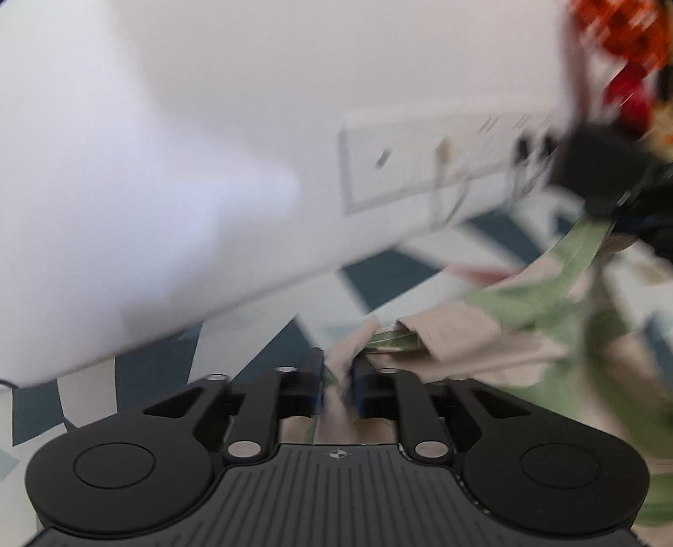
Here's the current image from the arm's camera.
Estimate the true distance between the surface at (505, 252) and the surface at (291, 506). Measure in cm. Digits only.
37.5

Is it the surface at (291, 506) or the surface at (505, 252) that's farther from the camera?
surface at (505, 252)

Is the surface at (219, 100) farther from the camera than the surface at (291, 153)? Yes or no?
No

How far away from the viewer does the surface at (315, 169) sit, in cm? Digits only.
29.9

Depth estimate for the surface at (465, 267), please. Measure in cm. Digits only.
33.8

